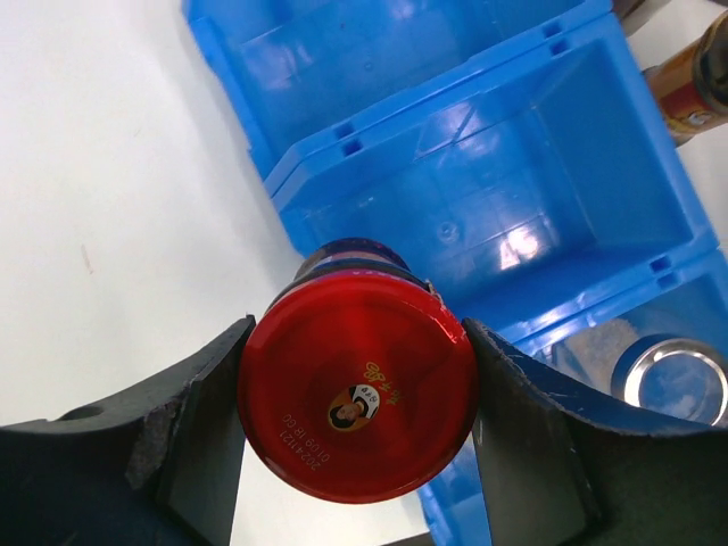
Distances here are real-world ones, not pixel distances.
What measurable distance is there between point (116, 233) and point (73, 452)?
14.40 inches

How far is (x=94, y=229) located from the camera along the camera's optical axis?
376 mm

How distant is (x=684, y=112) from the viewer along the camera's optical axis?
0.965 feet

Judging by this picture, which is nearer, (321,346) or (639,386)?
(321,346)

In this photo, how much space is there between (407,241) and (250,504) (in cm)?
26.4

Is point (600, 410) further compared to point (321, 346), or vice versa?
point (321, 346)

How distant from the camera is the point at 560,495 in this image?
65 millimetres

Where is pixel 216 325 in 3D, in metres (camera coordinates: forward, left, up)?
(0.377, 0.129, -0.042)

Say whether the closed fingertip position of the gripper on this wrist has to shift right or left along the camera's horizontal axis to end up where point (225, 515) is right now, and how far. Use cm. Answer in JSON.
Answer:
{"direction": "left", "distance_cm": 3.5}

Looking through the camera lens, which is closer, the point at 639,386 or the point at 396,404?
the point at 396,404

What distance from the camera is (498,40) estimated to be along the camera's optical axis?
35.9cm

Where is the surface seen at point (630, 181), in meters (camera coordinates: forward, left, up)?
(0.294, -0.175, 0.064)

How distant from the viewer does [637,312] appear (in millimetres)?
340

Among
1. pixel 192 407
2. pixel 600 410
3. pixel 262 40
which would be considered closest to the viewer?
pixel 600 410

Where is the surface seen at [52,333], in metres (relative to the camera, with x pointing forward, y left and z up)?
(0.380, 0.272, -0.049)

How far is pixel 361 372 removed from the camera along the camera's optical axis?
4.54 inches

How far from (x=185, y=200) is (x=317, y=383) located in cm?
30.9

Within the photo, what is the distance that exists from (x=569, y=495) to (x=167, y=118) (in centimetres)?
40.2

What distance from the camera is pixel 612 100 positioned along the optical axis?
274 mm

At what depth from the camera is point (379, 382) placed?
0.116 metres

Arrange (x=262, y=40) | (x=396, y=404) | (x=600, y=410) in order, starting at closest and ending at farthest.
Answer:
(x=600, y=410), (x=396, y=404), (x=262, y=40)

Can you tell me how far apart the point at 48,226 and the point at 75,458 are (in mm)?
399

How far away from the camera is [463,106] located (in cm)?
26.9

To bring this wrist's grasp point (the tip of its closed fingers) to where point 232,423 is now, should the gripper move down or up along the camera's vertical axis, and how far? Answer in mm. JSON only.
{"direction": "down", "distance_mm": 22}

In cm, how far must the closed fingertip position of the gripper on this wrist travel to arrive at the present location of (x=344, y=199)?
23.4

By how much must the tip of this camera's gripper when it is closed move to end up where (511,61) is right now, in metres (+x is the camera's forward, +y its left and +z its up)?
(0.108, -0.085, 0.143)

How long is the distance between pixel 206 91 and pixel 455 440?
1.176 feet
